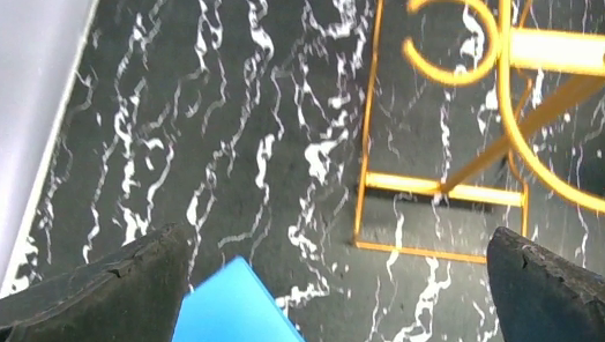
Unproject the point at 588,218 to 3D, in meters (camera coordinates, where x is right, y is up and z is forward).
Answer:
(0.284, -0.048, 0.470)

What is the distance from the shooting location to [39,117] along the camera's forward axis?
510 millimetres

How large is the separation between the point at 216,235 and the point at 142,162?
103 millimetres

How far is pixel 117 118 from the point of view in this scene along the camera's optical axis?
51.2 centimetres

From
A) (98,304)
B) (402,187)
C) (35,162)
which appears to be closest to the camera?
(98,304)

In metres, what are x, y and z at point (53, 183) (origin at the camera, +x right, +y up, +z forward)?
(-0.239, -0.012, 0.502)

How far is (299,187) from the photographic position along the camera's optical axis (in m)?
0.490

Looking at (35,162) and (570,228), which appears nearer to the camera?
(570,228)

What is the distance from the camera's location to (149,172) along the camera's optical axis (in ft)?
1.638

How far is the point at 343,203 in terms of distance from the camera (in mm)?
484

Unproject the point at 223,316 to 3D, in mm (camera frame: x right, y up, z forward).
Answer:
(-71, -133, 463)

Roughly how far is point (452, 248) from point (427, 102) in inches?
5.87

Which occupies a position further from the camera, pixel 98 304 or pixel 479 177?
pixel 479 177

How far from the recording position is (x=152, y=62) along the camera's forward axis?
522 mm

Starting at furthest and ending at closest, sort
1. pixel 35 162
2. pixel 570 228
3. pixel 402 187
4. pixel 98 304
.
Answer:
pixel 35 162
pixel 570 228
pixel 402 187
pixel 98 304

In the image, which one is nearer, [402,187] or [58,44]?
[402,187]

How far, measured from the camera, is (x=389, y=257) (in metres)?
0.472

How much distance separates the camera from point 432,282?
465 mm

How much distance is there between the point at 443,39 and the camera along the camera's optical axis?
0.514 m

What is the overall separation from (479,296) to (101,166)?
38.7cm

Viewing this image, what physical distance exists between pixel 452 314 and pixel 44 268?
386mm

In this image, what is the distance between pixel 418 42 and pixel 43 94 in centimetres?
38.0

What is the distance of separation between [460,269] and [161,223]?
11.40 inches
